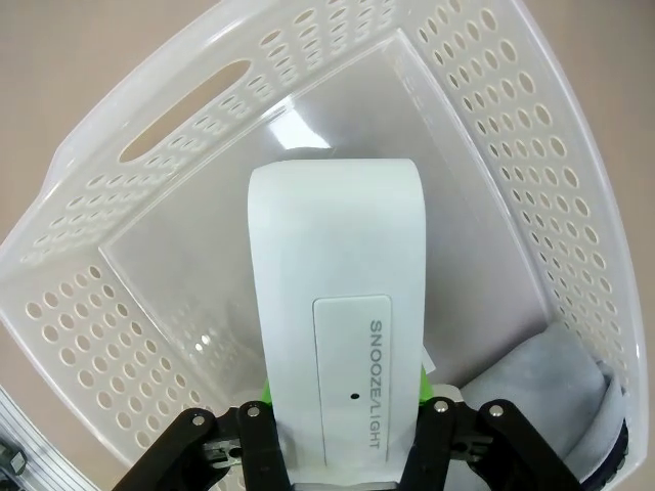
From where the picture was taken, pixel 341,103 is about 6.4 in away.
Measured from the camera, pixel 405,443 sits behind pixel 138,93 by 0.9 in.
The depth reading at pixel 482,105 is 5.3 in.
